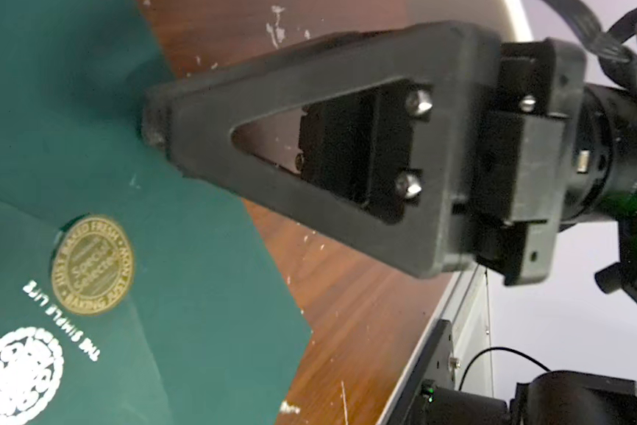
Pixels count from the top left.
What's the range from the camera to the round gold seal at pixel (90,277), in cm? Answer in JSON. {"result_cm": 13.2}
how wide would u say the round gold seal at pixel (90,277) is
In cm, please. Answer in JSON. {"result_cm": 2.2}
